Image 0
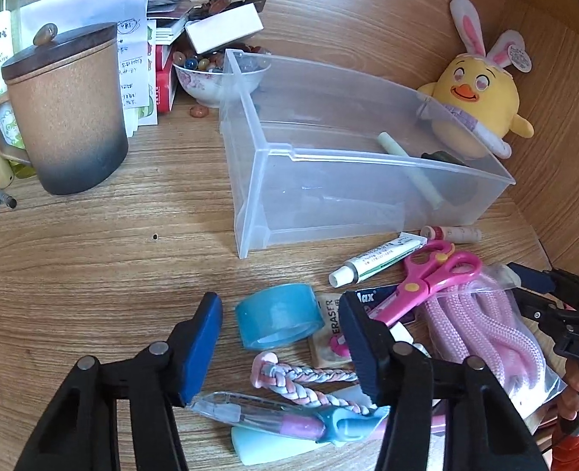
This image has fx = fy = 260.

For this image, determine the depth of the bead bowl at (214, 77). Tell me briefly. Roughly 0.201 m from the viewpoint.
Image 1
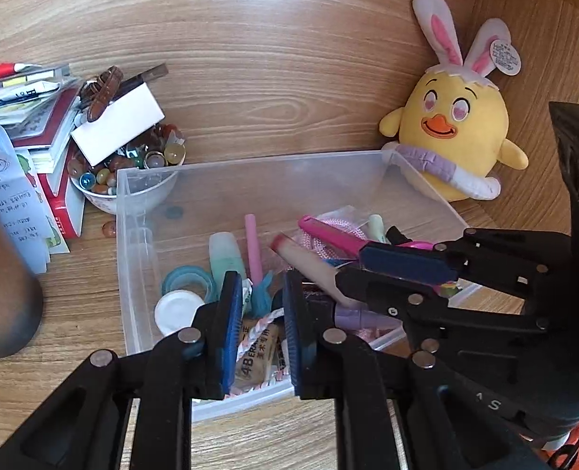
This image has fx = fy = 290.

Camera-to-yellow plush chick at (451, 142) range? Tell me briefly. It's roughly 0.288 m from the lens.
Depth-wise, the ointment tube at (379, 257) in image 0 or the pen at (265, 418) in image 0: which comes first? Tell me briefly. the pen
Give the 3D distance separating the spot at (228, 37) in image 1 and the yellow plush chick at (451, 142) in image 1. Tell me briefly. That's roughly 0.267 m.
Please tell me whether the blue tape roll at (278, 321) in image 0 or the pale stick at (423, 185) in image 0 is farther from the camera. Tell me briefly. That would be the pale stick.
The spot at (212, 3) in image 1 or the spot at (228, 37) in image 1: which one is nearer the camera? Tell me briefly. The closer one is the spot at (212, 3) in image 1.
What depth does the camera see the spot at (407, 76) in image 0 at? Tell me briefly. Its depth is about 0.348 m.
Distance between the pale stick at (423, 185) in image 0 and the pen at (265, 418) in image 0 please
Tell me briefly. 0.153 m or so.
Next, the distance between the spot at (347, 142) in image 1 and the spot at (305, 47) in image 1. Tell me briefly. Roughly 0.161 m in a straight line.
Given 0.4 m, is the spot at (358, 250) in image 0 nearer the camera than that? Yes
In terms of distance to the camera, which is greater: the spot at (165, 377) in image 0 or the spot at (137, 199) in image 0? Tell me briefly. I'd go with the spot at (137, 199) in image 0.
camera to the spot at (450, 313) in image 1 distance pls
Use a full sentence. The camera is 0.105 m from the spot at (450, 313) in image 1.
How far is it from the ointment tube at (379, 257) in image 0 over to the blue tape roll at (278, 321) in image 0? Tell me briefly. I get 0.089 m.
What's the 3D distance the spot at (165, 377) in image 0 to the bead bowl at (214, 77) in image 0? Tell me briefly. Around 0.235 m, point to point.
